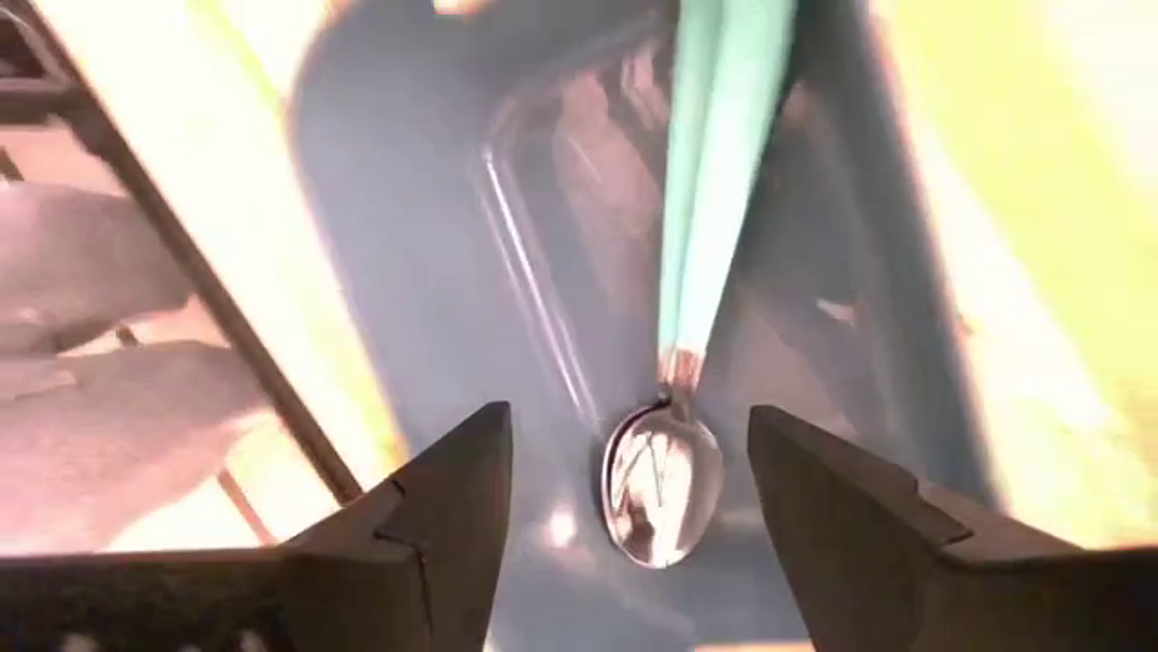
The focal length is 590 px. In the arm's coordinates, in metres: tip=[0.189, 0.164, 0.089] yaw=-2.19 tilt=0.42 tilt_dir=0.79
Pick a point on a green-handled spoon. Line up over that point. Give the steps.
Green-handled spoon: pixel (697, 272)
Where the gripper would land: (744, 302)
Offset right in the image ≈ -0.010 m
Offset up in the image ≈ 0.014 m
Image right, in the arm's axes = (cos(yaw), sin(yaw)) = (cos(-2.19), sin(-2.19)) = (-0.580, -0.814)
Image up, in the arm's axes = (-sin(yaw), cos(yaw)) = (0.814, -0.580)
Move = offset right × image right + offset up × image up = -0.010 × (-0.580, -0.814) + 0.014 × (0.814, -0.580) = (0.017, 0.000) m
Target = tip + move = (0.189, 0.164) + (0.017, 0.000) = (0.206, 0.164) m
Distance to move = √(0.017² + 0.000²) = 0.017 m
Already lined up (within 0.02 m)? 0.017 < 0.02, so yes
